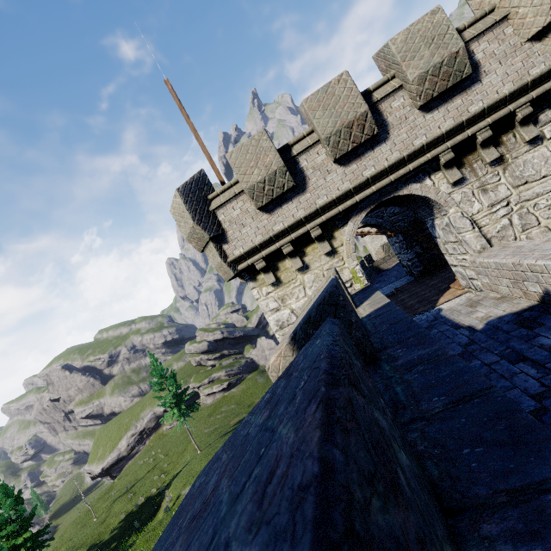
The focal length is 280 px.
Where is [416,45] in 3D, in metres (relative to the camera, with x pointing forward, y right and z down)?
(6.83, 3.49, -5.71)

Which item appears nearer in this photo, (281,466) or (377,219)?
(281,466)

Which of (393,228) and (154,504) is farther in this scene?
(154,504)

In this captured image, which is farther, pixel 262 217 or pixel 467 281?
pixel 467 281

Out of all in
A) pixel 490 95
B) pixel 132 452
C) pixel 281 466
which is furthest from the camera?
pixel 132 452

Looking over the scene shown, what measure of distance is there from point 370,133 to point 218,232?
5.14 m

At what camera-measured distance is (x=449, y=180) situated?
25.0 ft

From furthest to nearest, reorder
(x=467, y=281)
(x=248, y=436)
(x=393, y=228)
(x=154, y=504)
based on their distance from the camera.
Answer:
(x=154, y=504)
(x=393, y=228)
(x=467, y=281)
(x=248, y=436)

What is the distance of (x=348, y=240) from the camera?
838 centimetres

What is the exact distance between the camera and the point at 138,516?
3209 centimetres

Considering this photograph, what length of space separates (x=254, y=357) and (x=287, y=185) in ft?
222

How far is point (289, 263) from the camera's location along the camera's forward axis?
8.88 m

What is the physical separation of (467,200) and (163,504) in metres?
40.9

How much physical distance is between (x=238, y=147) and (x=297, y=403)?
8304mm

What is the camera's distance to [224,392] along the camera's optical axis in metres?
61.7

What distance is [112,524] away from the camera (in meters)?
34.1

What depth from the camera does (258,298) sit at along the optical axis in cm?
926

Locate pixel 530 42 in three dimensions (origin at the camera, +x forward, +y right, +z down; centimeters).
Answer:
(675, 626, -571)

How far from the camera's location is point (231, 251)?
8766 millimetres

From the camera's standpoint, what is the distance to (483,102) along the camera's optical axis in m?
7.05

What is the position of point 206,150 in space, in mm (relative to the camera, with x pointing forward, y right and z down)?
(9672, -2433, -4398)

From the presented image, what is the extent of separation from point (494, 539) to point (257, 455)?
108 centimetres

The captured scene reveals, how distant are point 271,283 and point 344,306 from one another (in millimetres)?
5871
